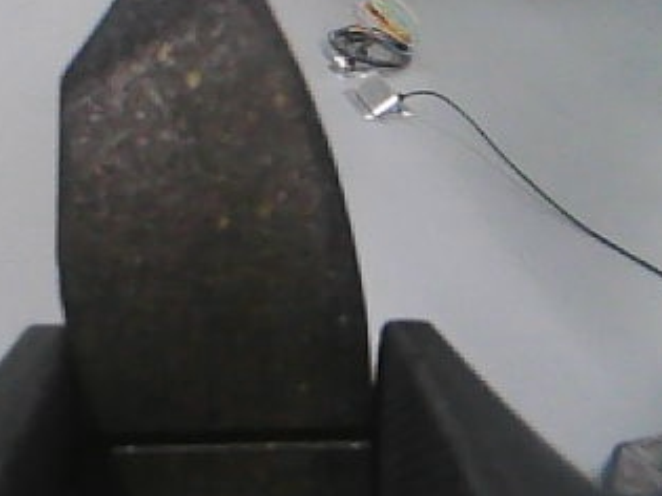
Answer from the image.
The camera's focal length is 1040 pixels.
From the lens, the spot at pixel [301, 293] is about 11 centimetres away.
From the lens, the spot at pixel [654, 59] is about 272 centimetres away.
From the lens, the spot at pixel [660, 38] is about 282 centimetres away.
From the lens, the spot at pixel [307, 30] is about 241 centimetres away.
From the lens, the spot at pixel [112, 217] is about 11 centimetres away.
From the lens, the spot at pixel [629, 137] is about 237 centimetres away.
